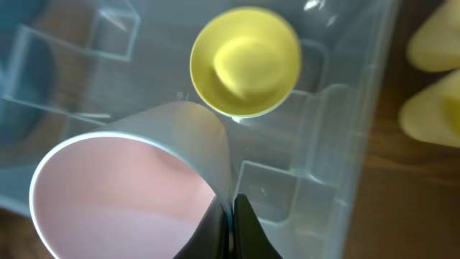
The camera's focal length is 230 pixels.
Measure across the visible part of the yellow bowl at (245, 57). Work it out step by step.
Real size ≈ 11.9 cm
Opposite edges: (190, 62), (300, 62)
Apparent size = 300 - 190 = 110 px
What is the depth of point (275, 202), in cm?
30.1
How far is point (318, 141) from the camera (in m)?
0.296
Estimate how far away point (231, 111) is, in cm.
25.9
